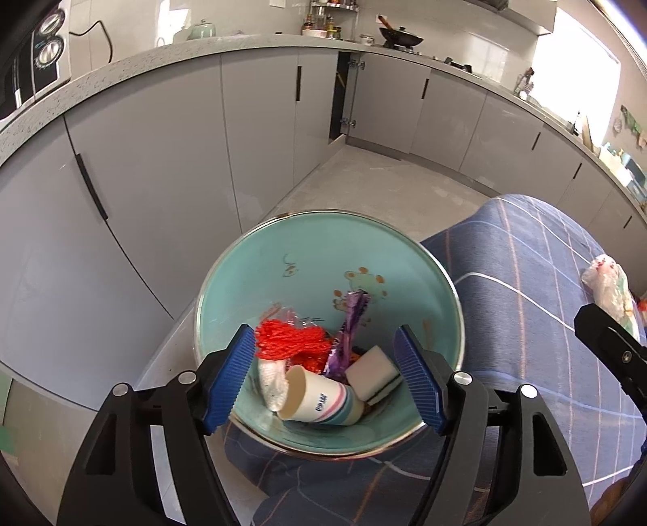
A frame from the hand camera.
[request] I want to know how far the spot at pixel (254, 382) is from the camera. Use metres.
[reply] 0.25 meters
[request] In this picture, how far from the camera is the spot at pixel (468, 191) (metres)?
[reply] 1.50 meters
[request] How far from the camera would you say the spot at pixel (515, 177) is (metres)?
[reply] 1.27 meters
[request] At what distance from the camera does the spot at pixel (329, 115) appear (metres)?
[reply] 1.14 meters
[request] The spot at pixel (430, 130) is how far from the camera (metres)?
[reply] 1.35 meters
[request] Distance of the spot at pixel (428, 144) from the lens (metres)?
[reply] 1.44 meters
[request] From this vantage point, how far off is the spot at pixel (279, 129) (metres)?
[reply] 0.80 meters
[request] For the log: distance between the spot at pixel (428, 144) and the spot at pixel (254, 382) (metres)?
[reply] 1.71 meters
